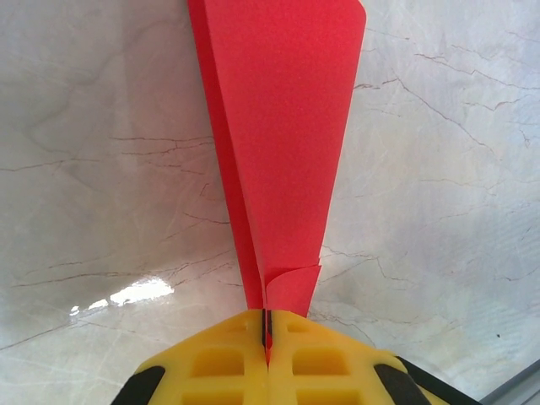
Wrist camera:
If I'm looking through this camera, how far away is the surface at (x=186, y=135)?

10.6 centimeters.

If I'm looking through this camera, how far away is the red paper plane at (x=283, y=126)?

11.6 centimeters.

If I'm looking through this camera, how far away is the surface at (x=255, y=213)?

11.7 centimeters.

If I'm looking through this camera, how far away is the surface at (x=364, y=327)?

17.9 centimeters.

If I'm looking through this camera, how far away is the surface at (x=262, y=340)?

7.2 centimeters.

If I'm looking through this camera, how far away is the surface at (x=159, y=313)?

11.5 centimeters.

